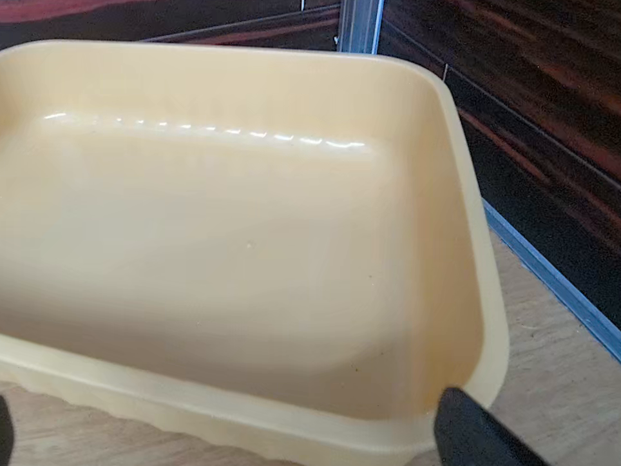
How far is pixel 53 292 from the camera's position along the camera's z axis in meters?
0.226

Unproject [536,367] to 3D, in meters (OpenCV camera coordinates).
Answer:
(0.103, 0.057, 0.248)

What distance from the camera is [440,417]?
11.1 cm

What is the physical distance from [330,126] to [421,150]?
0.064 m

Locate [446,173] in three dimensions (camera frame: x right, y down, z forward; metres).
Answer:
(0.068, -0.031, 0.247)

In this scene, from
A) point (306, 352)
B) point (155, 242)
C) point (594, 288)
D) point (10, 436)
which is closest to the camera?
point (10, 436)

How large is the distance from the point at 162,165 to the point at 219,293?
112mm

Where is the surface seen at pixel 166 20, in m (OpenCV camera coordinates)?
(-0.147, -0.206, 0.407)

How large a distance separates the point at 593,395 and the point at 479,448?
0.571 feet

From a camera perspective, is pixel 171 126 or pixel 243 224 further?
pixel 171 126

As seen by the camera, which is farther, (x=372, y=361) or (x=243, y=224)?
(x=243, y=224)

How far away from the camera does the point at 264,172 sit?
0.306 metres

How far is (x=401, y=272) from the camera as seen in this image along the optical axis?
0.263m

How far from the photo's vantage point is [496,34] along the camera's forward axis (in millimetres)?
361

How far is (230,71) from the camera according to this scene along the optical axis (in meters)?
0.294

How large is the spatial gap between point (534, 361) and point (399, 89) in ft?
0.525

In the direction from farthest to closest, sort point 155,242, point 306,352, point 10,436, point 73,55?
point 73,55 → point 155,242 → point 306,352 → point 10,436

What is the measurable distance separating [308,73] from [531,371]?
19.7 cm

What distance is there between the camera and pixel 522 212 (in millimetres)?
381

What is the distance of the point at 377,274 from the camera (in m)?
0.264

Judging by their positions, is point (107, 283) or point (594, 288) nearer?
point (107, 283)

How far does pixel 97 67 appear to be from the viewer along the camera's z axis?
0.982 ft

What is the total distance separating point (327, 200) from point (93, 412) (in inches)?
7.05
